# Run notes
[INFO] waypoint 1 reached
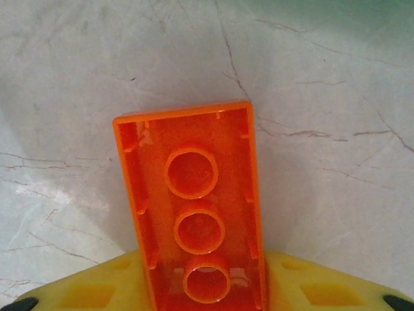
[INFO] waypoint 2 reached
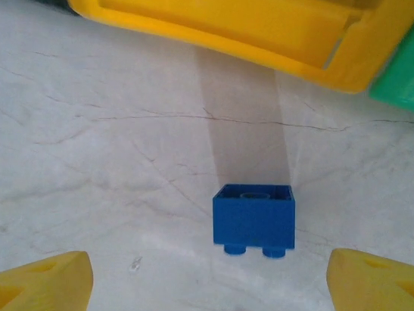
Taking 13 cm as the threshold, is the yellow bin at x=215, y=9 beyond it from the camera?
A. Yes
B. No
B. No
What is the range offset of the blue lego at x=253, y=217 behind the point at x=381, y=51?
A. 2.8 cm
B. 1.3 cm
A. 2.8 cm
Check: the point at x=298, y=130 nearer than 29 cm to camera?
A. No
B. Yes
B. Yes
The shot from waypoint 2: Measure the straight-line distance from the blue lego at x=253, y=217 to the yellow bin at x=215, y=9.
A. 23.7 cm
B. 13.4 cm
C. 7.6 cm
C. 7.6 cm
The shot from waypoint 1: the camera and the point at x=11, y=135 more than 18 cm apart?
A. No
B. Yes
A. No
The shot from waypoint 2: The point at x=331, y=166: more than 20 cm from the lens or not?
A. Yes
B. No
B. No
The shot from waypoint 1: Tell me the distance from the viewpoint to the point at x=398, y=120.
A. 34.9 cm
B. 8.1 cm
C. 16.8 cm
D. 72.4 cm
B. 8.1 cm
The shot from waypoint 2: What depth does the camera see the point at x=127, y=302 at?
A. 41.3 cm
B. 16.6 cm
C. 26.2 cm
B. 16.6 cm
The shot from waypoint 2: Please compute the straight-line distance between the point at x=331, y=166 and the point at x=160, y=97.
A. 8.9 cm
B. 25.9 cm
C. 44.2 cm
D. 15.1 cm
A. 8.9 cm
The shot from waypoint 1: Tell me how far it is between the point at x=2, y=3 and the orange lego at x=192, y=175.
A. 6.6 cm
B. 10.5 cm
A. 6.6 cm
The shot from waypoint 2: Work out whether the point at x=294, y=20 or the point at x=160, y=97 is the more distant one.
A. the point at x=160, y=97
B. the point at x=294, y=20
A. the point at x=160, y=97
